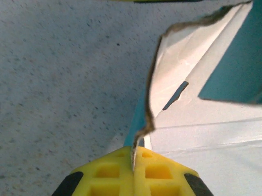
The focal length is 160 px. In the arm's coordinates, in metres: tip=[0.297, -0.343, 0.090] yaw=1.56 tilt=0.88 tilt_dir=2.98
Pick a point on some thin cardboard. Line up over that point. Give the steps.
Thin cardboard: pixel (196, 134)
Spot straight below the gripper: (120, 159)
Offset right in the picture: about 0.083 m
Offset up in the picture: about 0.025 m
Picture right, in the arm's axes = (cos(yaw), sin(yaw)) = (cos(1.56), sin(1.56)) = (0.011, 1.000)
Picture up, in the arm's axes = (-sin(yaw), cos(yaw)) = (-1.000, 0.011)
Move = offset right * picture right + offset up * picture up = 0.083 * (0.011, 1.000) + 0.025 * (-1.000, 0.011) = (-0.024, 0.083) m
Goal = tip + move = (0.297, -0.343) + (-0.024, 0.083) = (0.273, -0.260) m
Length of the move = sqrt((-0.024)^2 + 0.083^2) = 0.086 m
Already lined up (within 0.02 m)? 0.086 >= 0.02, so no
